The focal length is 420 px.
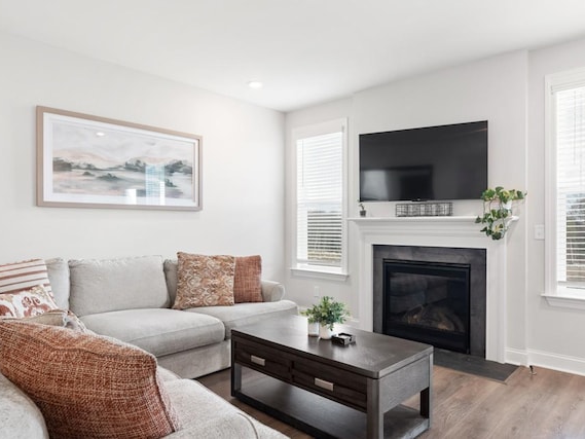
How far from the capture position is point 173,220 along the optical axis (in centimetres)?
422

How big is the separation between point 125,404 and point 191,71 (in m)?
3.53

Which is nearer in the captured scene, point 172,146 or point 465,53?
point 465,53

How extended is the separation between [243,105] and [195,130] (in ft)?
2.45

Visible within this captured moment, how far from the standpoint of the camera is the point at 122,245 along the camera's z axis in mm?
3865

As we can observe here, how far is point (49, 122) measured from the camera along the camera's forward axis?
3.41 meters

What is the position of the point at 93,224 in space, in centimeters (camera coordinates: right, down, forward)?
(-172, 4, 368)

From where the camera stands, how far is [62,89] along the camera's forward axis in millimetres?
3495

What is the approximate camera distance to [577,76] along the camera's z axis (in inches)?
126

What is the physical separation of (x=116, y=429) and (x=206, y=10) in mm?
2651

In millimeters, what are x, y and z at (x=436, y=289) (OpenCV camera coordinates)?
(1350, 655, 3881)

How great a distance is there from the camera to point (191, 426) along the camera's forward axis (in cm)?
114

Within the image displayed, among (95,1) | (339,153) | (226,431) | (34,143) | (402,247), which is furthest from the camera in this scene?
(339,153)

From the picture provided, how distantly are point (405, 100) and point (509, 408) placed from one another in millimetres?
2831

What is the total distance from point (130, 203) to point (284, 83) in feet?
6.24

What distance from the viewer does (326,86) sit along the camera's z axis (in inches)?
171

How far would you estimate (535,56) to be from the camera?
3407mm

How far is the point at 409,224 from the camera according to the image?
396cm

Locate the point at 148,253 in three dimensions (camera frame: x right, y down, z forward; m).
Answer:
(-1.37, 0.32, 4.04)

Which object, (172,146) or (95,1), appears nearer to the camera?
(95,1)

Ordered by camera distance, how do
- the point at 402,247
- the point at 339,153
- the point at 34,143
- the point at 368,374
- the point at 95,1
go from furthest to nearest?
the point at 339,153 > the point at 402,247 > the point at 34,143 > the point at 95,1 > the point at 368,374

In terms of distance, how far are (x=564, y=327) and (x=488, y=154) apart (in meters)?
1.52

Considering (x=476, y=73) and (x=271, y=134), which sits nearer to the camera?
(x=476, y=73)
